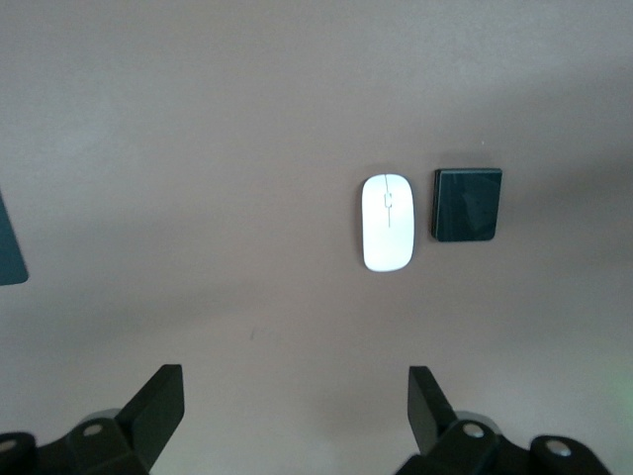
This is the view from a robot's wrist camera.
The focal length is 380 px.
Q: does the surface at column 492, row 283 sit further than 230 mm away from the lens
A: yes
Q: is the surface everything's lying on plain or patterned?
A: plain, no pattern
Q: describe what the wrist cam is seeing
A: A white mouse and a dark glossy squarish object sit on a plain greyish surface, with a dark item cut off at the left edge and two black gripper fingers at the bottom.
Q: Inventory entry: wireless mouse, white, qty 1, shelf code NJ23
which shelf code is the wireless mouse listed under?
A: NJ23
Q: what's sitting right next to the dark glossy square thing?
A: a white computer mouse
